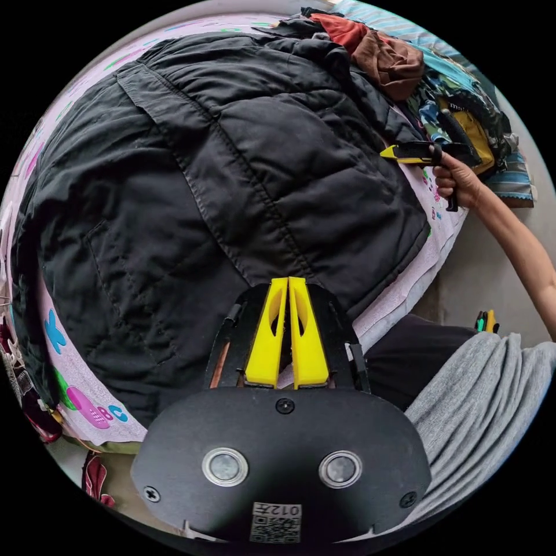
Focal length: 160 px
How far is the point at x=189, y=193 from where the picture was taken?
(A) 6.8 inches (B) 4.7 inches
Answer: B
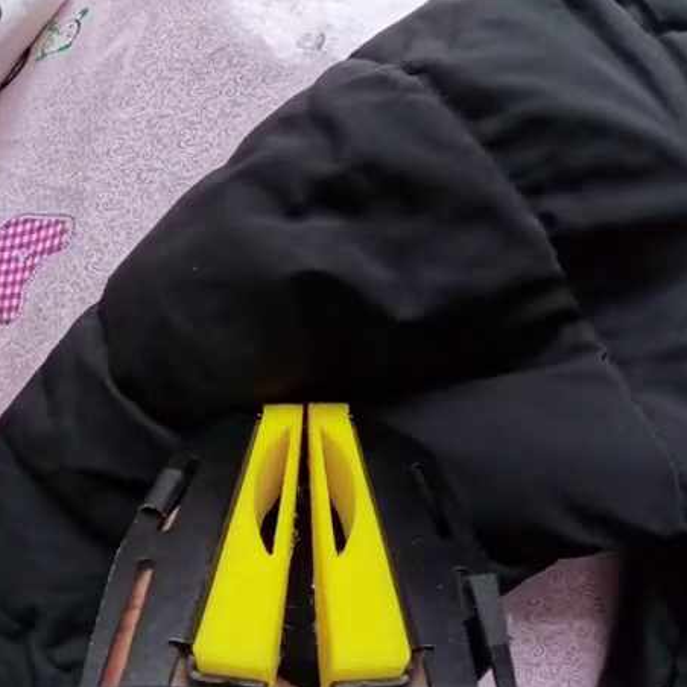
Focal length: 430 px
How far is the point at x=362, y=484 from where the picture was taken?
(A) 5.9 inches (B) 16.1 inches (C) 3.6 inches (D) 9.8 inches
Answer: C
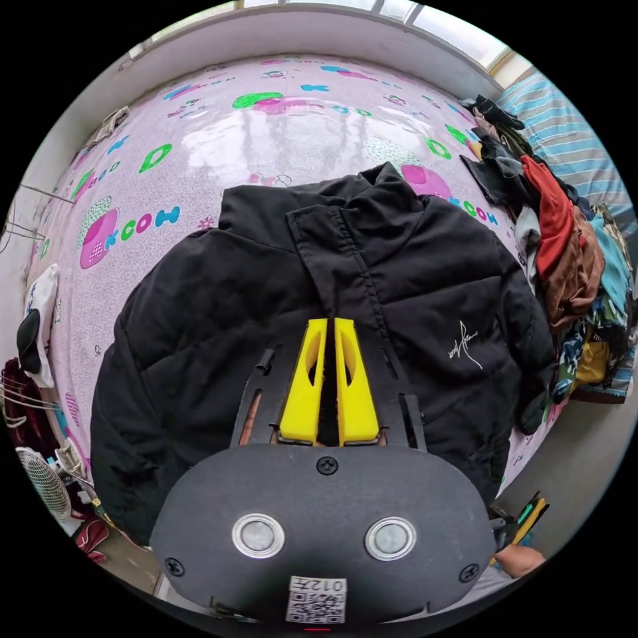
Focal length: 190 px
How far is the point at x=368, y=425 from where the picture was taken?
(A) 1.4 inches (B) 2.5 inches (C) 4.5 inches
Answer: B
